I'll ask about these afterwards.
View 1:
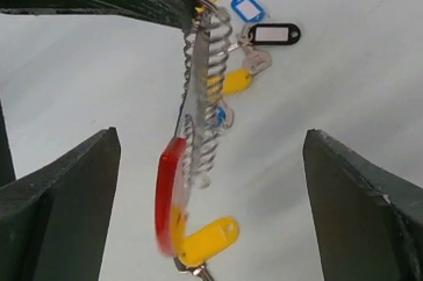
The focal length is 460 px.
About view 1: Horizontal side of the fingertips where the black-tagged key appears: right
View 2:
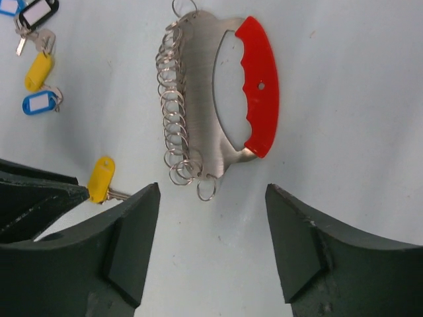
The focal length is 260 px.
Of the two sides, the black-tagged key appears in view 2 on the left.
